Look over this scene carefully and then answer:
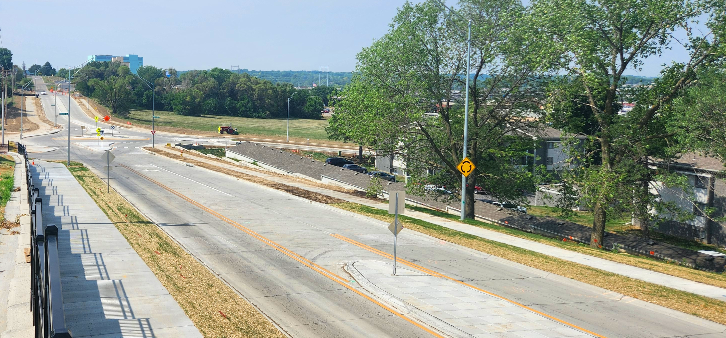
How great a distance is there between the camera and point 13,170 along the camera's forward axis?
37281mm

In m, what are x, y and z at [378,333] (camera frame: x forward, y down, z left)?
(10.62, 3.23, -0.31)

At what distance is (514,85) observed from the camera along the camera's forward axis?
87.2 feet

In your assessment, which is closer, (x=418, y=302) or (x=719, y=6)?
(x=418, y=302)

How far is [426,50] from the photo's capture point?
27.9 meters

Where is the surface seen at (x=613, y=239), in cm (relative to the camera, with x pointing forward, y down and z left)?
(2633, 343, -1221)

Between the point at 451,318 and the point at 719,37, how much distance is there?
16923mm

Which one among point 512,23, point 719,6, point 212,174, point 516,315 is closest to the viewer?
point 516,315

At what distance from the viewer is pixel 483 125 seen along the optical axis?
28.7 metres

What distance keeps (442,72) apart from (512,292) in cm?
1679

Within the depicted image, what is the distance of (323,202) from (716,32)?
19687mm

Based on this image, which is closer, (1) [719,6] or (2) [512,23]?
(1) [719,6]

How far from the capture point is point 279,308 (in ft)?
39.0

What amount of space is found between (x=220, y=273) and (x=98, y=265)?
3.12 meters

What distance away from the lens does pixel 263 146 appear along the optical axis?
64500 millimetres

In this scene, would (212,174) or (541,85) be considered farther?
(212,174)

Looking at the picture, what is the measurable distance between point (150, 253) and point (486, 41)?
60.1 ft

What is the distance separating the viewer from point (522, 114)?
27656 millimetres

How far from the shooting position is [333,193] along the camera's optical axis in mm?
36219

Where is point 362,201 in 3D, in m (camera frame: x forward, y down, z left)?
(33.16, 2.02, 0.05)

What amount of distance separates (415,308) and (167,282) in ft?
19.6

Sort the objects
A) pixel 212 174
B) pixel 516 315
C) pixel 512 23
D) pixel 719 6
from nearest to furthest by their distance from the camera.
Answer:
pixel 516 315
pixel 719 6
pixel 512 23
pixel 212 174

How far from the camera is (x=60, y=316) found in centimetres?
571
